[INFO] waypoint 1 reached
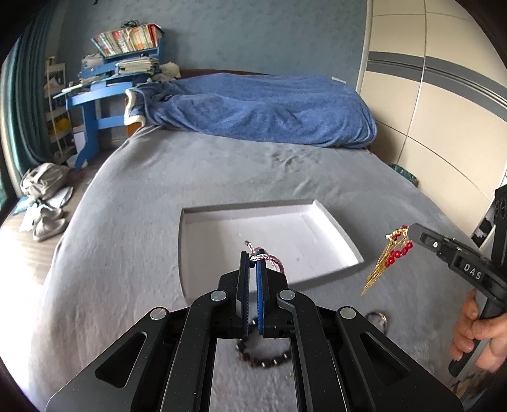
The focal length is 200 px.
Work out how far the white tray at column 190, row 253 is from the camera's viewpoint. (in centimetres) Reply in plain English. Close to 31.3 cm.
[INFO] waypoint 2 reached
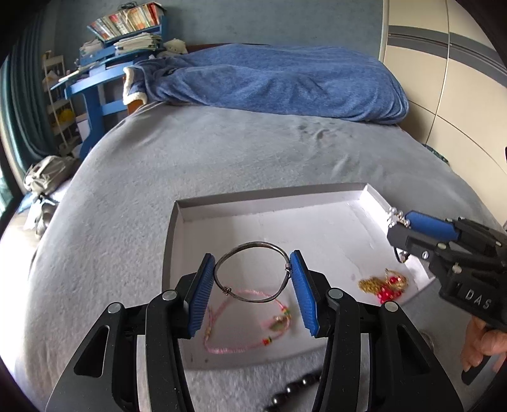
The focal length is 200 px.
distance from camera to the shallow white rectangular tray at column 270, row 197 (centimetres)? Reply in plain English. 25.7 cm or so.
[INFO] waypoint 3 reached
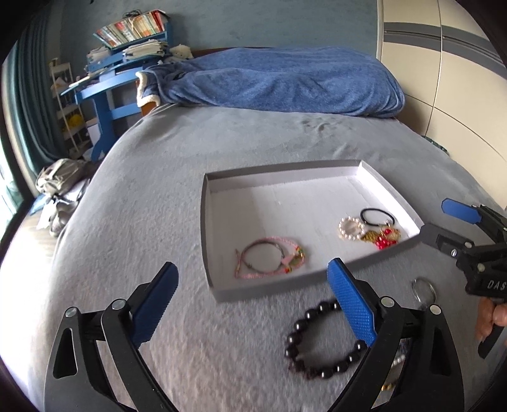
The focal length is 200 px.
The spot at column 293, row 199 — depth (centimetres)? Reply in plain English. About 29.7 cm from the camera.
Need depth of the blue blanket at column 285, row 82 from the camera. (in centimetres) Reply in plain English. 75.3 cm, roughly.
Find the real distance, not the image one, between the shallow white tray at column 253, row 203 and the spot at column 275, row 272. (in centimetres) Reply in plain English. Roughly 11.9 cm.
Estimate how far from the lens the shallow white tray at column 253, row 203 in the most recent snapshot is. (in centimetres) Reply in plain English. Roughly 29.0 cm from the viewpoint.
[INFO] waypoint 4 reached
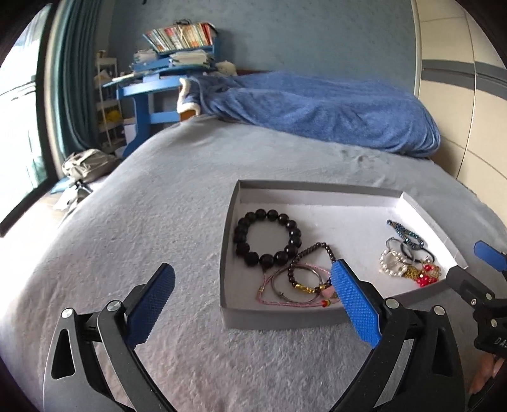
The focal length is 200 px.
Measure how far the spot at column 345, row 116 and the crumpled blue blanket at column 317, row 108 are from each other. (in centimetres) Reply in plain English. Around 14.0 cm, point to point.
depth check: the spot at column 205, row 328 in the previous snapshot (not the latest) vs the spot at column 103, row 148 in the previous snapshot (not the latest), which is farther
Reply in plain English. The spot at column 103, row 148 in the previous snapshot (not the latest), by depth.
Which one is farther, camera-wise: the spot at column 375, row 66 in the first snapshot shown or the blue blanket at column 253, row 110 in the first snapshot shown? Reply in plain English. My answer is the spot at column 375, row 66 in the first snapshot shown.
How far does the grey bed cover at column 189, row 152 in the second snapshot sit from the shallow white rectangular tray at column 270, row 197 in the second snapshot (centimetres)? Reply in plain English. It's about 24.1 cm.
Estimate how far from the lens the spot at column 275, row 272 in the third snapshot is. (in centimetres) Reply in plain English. Around 20.3 cm.
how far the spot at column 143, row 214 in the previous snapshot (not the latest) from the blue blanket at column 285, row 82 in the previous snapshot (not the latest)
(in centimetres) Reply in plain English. I'd say 82.5 cm.
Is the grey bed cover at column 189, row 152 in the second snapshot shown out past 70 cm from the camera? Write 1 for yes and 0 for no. 0
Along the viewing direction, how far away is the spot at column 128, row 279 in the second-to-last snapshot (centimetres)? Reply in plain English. About 18.6 cm from the camera.
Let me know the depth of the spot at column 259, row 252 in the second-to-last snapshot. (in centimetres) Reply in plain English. Around 22.5 cm.
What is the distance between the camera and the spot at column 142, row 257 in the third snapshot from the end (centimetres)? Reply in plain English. Estimated at 20.3 cm.
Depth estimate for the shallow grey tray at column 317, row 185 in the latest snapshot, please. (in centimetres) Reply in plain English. Looks like 27.2 cm.
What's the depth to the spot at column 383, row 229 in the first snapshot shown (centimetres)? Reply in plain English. Roughly 43.2 cm.
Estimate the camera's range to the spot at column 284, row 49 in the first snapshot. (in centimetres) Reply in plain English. Looks like 128.7 cm.
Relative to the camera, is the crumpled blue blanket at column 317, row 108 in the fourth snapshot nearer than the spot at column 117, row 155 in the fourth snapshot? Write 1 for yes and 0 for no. 1
